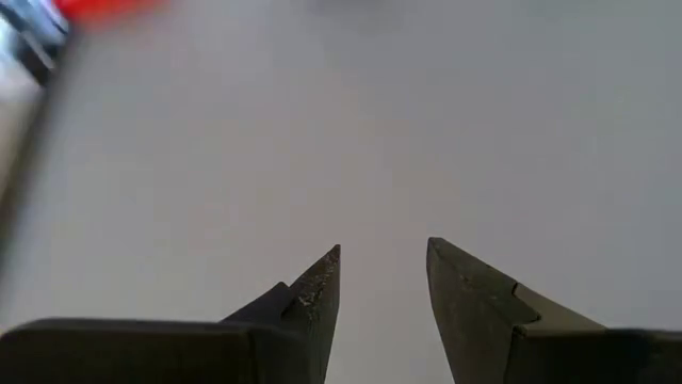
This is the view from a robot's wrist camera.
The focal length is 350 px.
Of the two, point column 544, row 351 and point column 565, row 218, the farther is point column 565, row 218.
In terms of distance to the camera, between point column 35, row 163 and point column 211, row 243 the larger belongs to point column 35, row 163.
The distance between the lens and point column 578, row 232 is 0.23 m.
